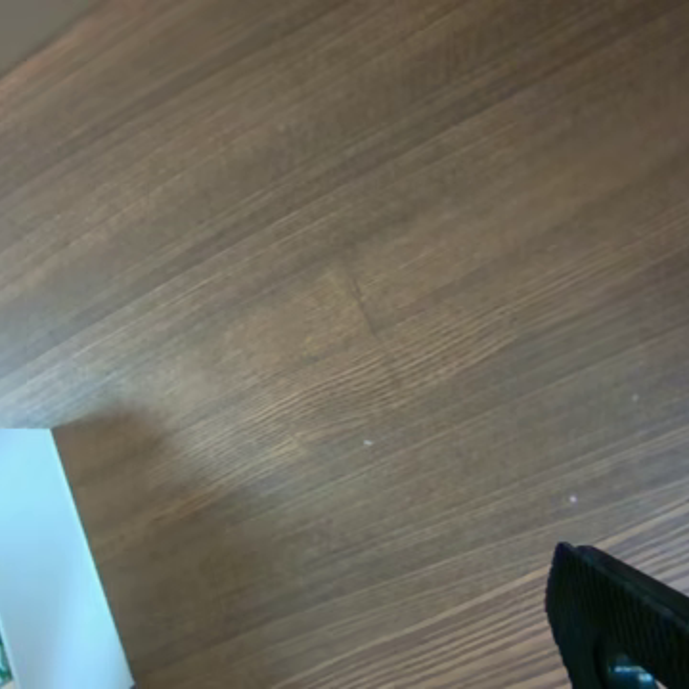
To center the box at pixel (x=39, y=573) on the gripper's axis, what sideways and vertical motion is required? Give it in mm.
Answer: Left by 138 millimetres / down by 211 millimetres
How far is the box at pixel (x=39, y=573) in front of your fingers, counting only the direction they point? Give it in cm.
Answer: About 20.9 centimetres
